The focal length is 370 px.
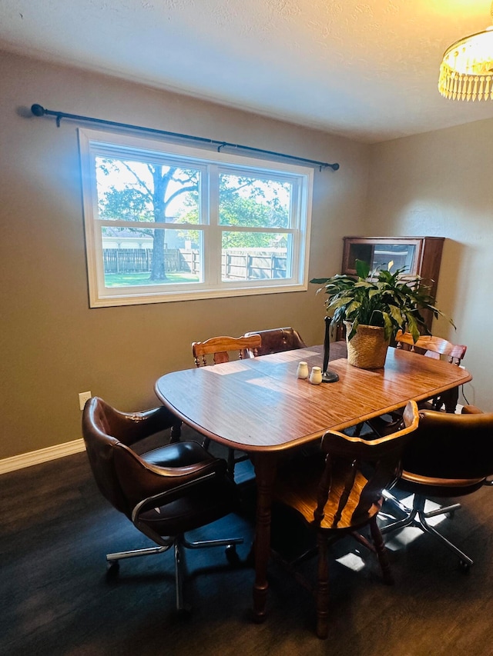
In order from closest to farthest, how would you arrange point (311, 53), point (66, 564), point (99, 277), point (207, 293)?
point (66, 564)
point (311, 53)
point (99, 277)
point (207, 293)

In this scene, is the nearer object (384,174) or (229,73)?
(229,73)

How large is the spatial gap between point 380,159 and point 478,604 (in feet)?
12.0

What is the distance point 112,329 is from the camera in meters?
2.68

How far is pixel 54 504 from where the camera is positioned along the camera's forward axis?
2.11 meters

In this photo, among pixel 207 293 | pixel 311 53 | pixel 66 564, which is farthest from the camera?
pixel 207 293

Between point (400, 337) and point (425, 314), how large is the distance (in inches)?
32.5

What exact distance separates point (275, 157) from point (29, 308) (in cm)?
230

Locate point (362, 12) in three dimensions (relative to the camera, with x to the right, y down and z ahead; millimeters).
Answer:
(520, -1416, 1666)

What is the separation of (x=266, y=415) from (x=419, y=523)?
1.14 meters

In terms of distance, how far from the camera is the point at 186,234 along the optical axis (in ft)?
9.93

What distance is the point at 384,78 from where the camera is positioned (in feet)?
7.64

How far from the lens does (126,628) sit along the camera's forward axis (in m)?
1.43

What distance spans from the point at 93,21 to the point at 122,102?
0.68m

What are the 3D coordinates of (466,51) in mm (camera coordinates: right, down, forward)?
(847, -1064, 1431)

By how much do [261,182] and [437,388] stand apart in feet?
7.74

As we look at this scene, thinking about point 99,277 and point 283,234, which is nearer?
point 99,277

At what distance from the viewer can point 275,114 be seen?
306cm

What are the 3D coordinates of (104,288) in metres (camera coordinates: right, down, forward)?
(-1.03, -0.29, 2.69)

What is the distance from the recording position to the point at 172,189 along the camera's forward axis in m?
2.90

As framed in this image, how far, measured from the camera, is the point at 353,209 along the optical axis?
389 cm

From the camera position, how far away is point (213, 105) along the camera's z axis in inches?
111

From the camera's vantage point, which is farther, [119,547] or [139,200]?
[139,200]
